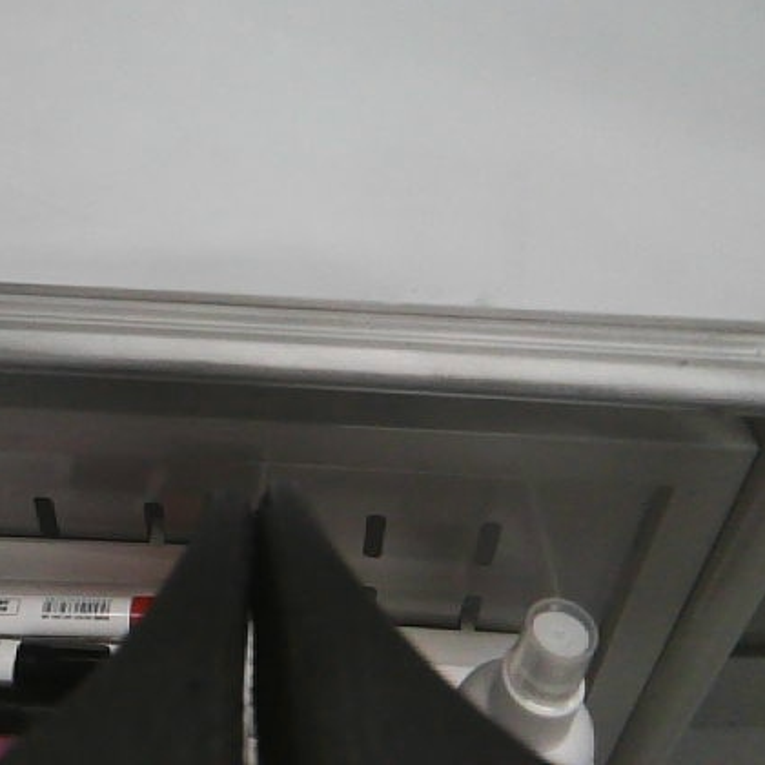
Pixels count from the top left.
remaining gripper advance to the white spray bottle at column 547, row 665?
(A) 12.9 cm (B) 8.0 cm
B

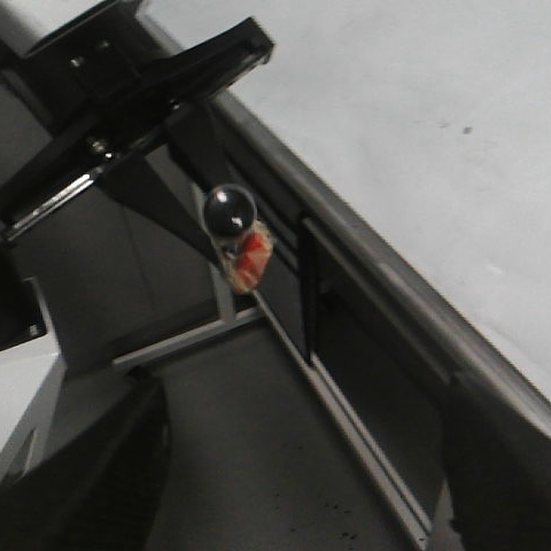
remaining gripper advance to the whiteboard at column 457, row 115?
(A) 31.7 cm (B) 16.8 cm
A

